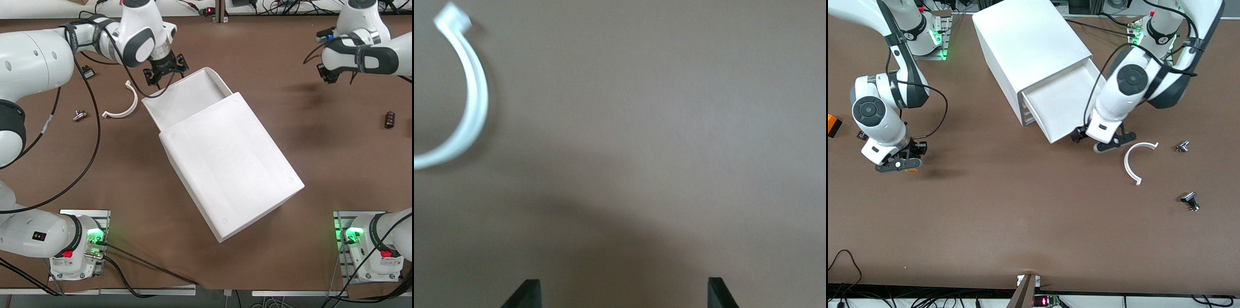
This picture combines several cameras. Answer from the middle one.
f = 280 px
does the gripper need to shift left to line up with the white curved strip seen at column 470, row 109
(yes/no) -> yes
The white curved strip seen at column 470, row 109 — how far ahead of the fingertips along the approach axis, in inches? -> 5.1 in
